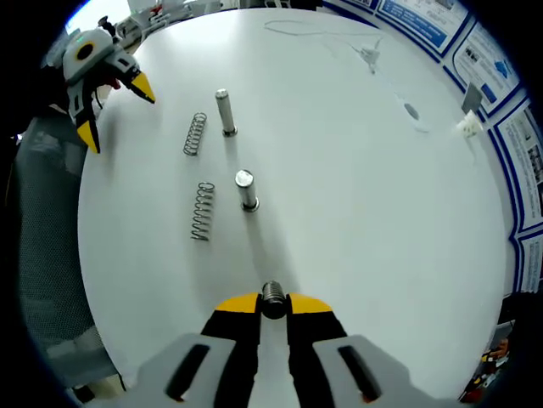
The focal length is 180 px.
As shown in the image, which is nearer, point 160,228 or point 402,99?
point 160,228

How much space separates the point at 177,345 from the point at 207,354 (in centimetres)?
1.2

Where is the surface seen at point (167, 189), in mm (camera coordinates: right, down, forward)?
(-110, -21, 160)

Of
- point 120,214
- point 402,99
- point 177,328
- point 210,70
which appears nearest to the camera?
point 177,328

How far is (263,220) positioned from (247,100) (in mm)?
153

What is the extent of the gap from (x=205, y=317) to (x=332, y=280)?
4.86 inches

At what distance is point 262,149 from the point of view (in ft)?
0.584

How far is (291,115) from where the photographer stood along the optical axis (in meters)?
0.192

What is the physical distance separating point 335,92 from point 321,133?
0.314 ft

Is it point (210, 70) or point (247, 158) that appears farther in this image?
point (210, 70)

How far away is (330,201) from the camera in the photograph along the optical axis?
0.170 metres

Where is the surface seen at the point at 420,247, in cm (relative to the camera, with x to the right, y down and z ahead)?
(18.4, 4.8, 16.7)

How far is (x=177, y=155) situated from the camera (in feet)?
0.556

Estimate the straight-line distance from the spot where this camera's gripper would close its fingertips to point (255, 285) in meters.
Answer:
0.030

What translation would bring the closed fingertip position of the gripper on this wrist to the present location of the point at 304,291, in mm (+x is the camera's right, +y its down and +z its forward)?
(23, 12, 23)

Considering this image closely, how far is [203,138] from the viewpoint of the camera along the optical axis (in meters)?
0.177

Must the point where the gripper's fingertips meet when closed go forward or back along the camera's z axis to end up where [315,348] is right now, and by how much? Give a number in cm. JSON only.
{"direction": "back", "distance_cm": 7.5}

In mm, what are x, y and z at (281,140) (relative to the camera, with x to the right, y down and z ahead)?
(7, -74, 182)

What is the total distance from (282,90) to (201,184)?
16.4 centimetres

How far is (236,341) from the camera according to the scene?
55 mm

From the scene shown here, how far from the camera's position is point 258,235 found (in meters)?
0.157

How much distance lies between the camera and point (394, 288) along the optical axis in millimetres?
154

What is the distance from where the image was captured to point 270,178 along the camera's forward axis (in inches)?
6.72

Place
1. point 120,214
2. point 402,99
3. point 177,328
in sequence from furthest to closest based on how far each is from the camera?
point 402,99
point 120,214
point 177,328

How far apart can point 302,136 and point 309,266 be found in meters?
0.136

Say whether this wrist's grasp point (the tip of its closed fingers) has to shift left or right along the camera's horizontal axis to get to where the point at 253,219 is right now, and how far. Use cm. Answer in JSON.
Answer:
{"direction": "left", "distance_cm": 2.3}
